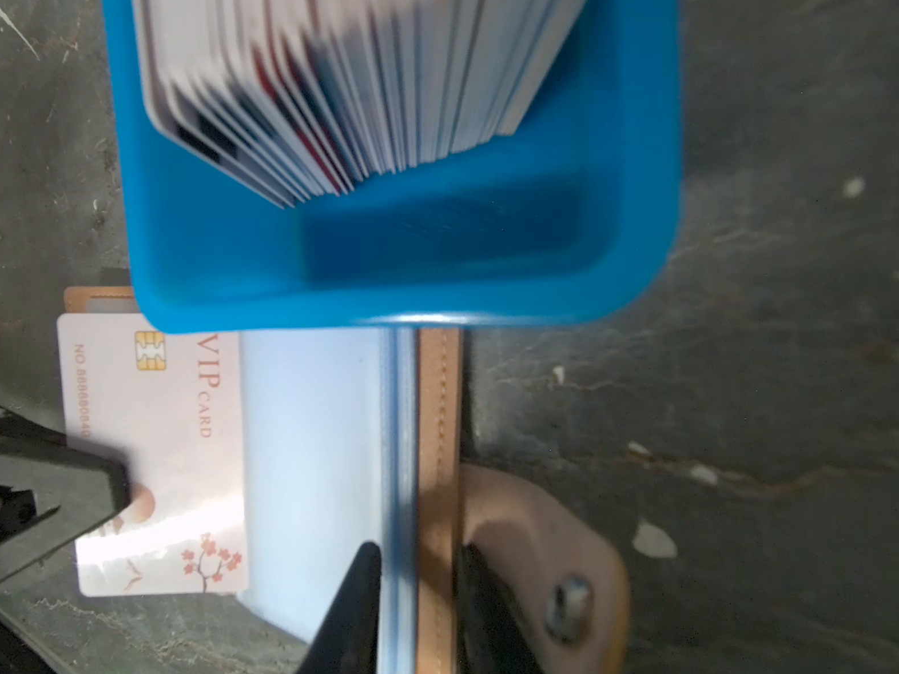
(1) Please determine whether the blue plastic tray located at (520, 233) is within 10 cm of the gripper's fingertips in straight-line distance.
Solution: yes
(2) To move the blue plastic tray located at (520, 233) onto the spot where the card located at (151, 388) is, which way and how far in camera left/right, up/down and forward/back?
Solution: left 10.6 cm / down 3.6 cm / forward 3.6 cm
